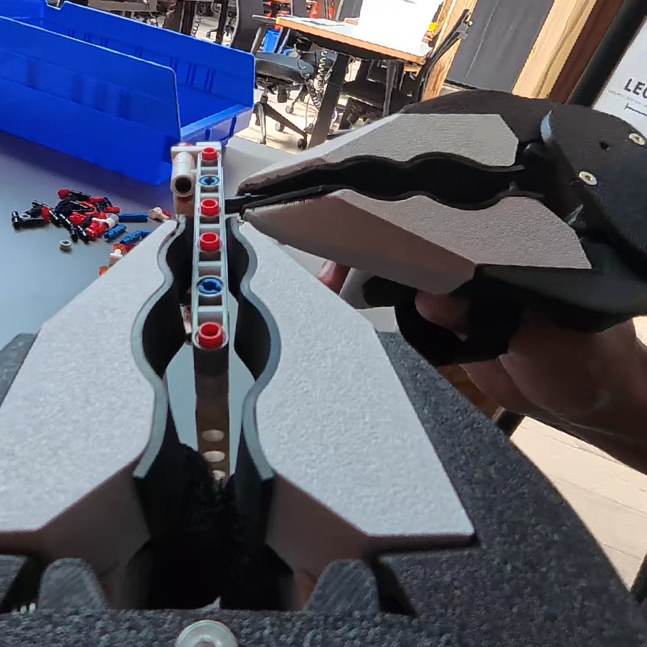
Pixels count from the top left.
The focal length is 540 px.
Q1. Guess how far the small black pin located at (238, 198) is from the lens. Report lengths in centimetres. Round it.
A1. around 15 cm

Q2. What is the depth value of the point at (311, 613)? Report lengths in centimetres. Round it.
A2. around 6 cm

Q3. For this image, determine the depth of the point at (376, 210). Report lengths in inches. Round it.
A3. around 6 in

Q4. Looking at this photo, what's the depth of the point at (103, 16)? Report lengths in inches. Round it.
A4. around 22 in

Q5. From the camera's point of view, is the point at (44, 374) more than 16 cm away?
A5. no

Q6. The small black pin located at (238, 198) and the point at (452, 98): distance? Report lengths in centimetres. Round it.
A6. around 9 cm

